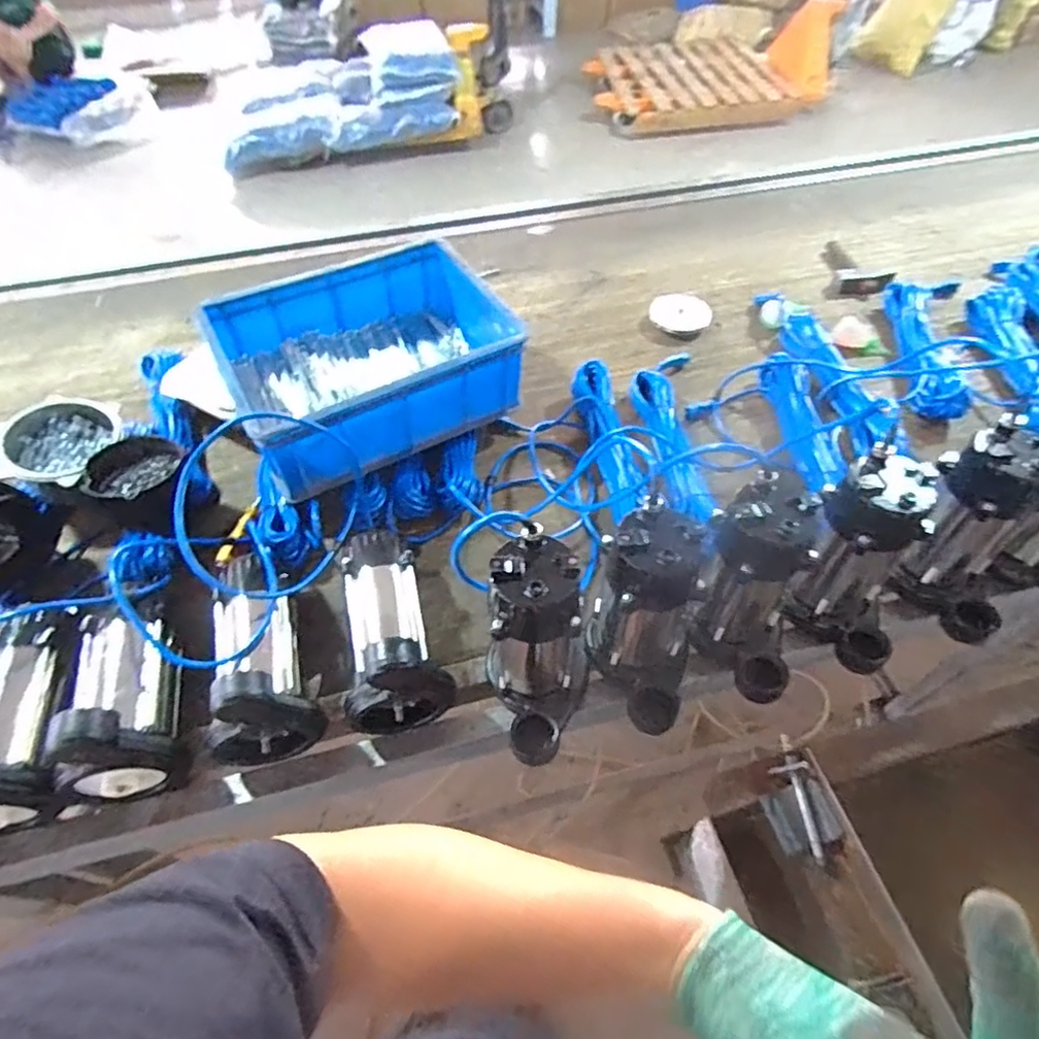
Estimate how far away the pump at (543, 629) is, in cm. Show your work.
Endpoints: (527, 524), (550, 761)
Real size: about 25.5 cm
Size in pixels = sqrt((550 - 527)^2 + (761 - 524)^2) = 238 px
Focal length: about 610 px
Depth = focal length * real size / size in pixels = 610 * 25.5 / 238 = 65.4 cm
